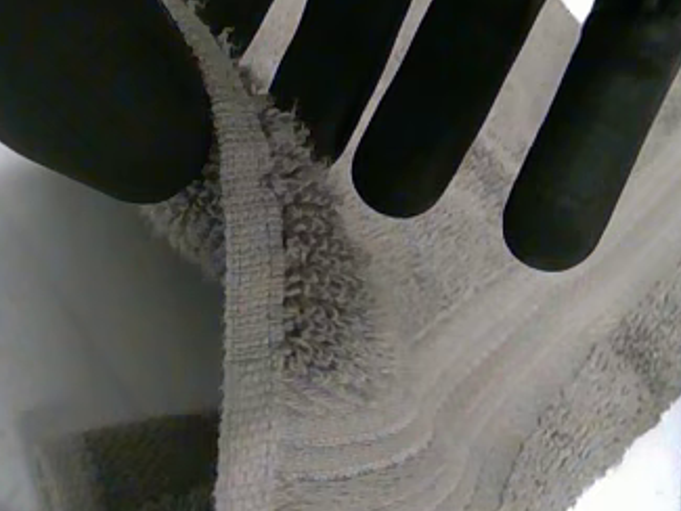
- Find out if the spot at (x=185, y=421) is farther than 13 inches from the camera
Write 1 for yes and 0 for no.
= 0
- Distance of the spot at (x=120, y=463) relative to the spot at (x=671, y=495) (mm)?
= 185
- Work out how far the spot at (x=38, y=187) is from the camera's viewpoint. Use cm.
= 16.7
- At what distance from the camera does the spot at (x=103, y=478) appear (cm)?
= 14.2
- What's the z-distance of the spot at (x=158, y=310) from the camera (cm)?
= 16.9
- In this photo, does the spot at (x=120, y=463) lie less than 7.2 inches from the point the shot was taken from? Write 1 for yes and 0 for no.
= 1
